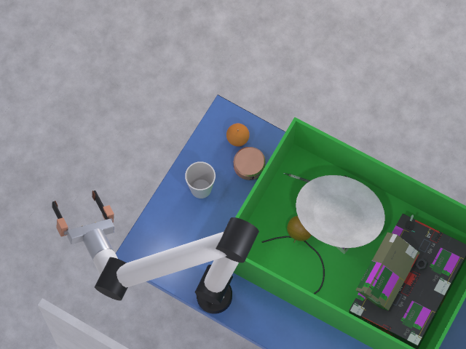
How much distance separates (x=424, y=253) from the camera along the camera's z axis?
3.943 metres

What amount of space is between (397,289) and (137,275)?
2.437 feet

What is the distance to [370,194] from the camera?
12.991 feet

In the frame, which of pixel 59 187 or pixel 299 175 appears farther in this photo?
pixel 59 187

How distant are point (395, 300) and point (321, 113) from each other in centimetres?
121.2

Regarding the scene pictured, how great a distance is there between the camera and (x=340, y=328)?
3.918 metres

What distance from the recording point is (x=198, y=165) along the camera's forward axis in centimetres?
399.7

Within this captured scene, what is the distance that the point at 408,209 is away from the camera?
13.277ft

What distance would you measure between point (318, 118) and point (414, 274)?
1162 millimetres

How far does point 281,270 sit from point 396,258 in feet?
1.041

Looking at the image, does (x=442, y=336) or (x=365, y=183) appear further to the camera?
(x=365, y=183)

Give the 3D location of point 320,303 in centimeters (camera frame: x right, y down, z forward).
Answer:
(21.6, 32.2, 381.1)

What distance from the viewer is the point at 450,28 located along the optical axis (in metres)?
5.089

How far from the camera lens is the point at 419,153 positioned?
16.214ft

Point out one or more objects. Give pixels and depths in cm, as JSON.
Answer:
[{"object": "cup", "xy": [200, 179], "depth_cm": 407.2}]

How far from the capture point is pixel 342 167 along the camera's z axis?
13.360ft

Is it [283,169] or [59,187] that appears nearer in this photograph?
[283,169]

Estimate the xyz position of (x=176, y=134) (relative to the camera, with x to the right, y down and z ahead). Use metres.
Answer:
(-0.183, -0.131, 4.965)
